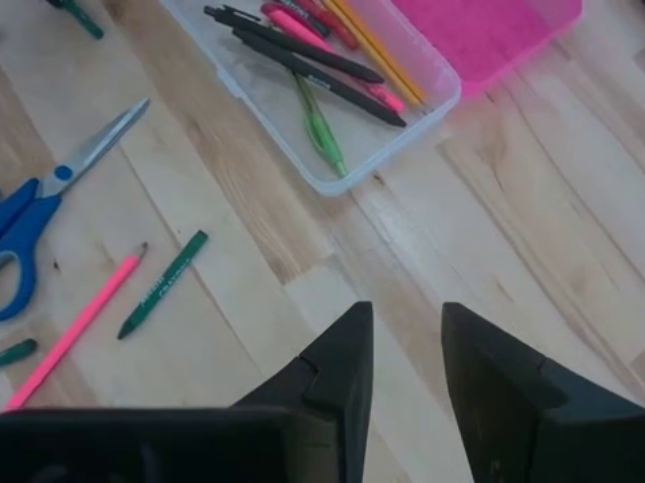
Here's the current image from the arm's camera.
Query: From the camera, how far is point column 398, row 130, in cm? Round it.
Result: Around 33 centimeters.
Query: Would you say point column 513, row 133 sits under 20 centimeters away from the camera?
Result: No.
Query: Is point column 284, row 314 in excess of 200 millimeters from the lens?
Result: Yes.
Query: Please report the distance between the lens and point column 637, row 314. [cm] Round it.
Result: Around 30 centimeters.
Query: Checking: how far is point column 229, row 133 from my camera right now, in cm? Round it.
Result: Around 34 centimeters.
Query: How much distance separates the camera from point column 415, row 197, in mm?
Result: Around 324 millimeters.
